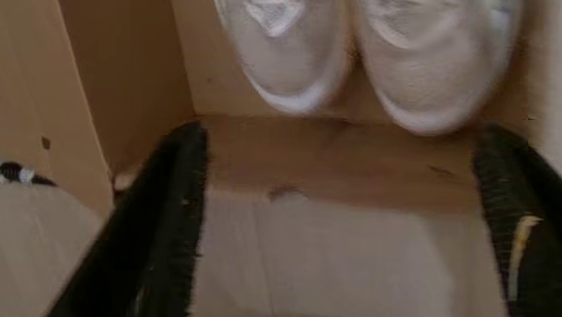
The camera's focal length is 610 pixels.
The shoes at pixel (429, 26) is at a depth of 15.1 inches.
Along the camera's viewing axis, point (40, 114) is 22.2 inches out.
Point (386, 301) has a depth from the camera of 22.6 inches.
